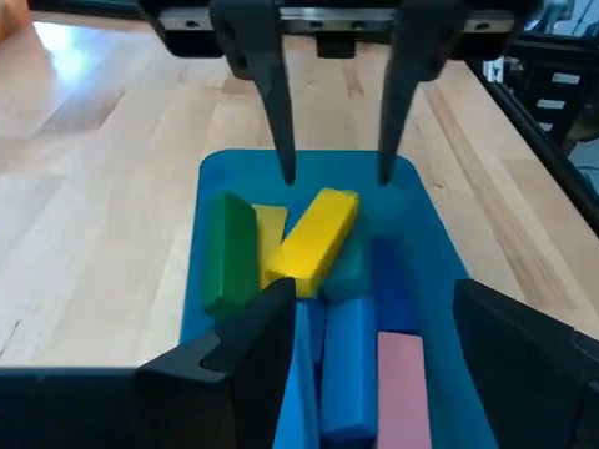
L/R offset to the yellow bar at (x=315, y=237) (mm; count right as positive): -18
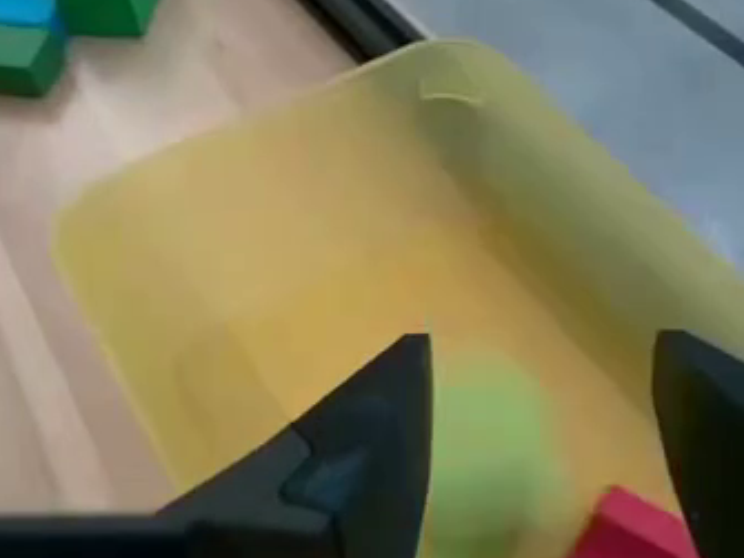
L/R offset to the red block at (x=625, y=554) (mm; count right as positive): +26
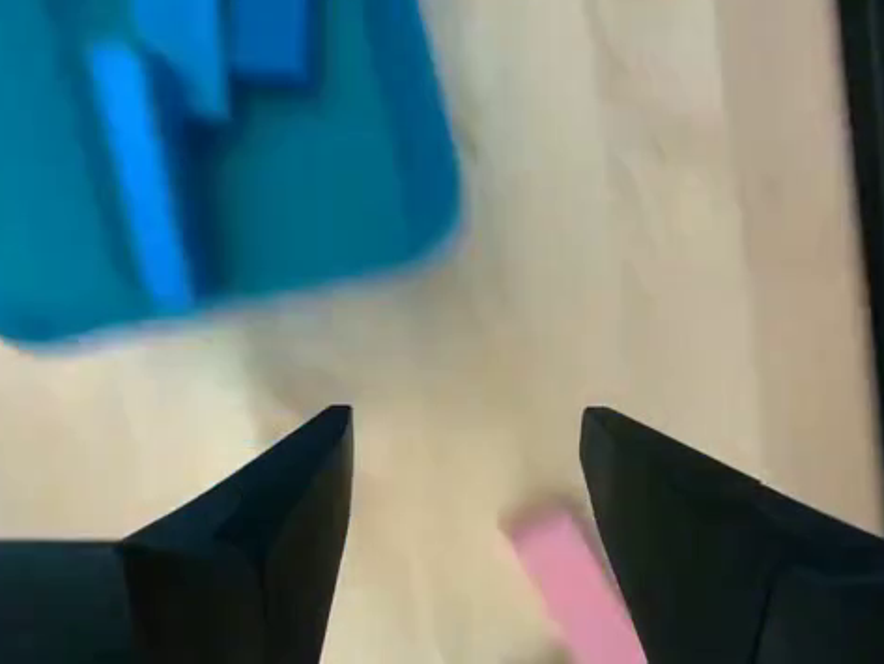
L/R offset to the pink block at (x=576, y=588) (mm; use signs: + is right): +57
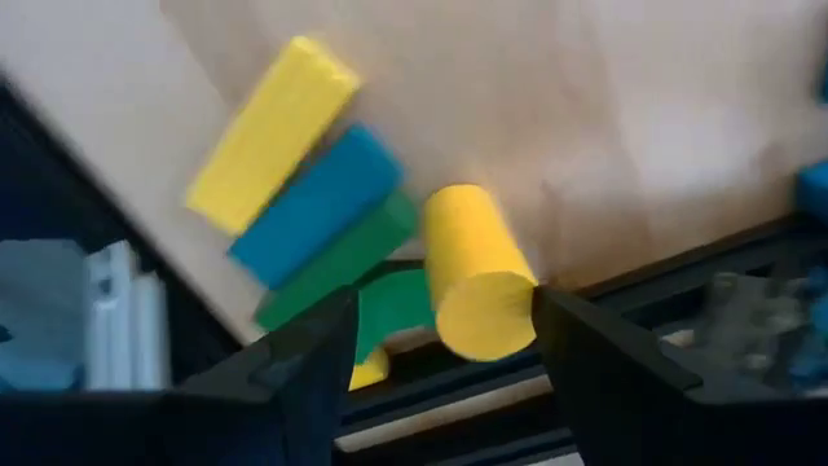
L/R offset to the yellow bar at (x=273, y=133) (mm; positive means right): -53
